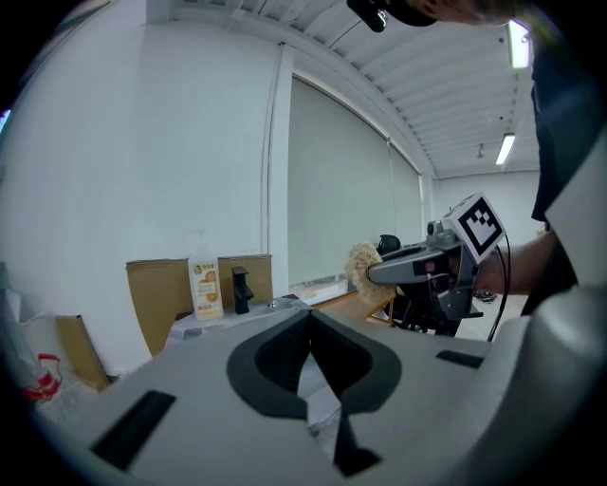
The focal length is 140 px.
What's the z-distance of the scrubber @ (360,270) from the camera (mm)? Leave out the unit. 193
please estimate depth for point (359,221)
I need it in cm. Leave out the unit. 136.6
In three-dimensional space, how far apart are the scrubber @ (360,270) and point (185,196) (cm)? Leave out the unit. 66.1
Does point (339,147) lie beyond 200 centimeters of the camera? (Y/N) N
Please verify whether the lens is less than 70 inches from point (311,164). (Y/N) Y
